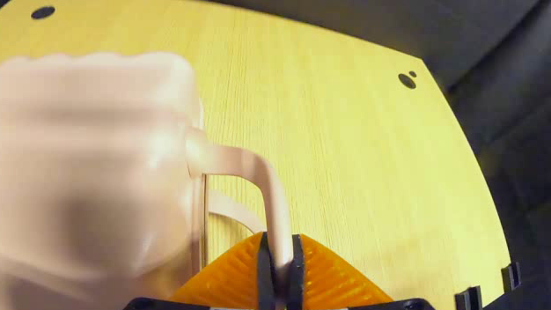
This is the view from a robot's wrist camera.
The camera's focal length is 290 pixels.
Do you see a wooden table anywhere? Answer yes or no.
yes
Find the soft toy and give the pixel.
not in the image
